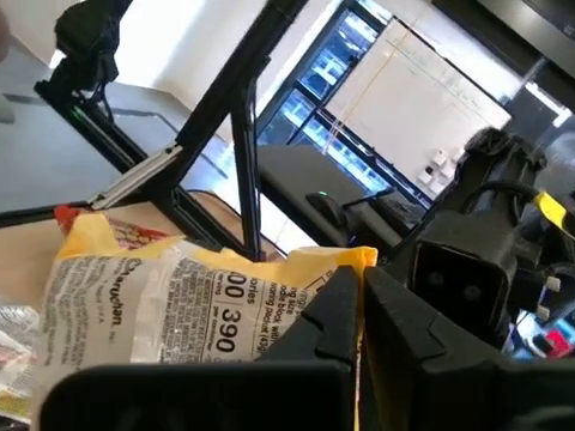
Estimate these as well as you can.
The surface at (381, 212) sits 101.6 cm from the camera.
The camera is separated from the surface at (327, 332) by 6.7 cm.
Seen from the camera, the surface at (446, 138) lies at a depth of 291.2 cm.
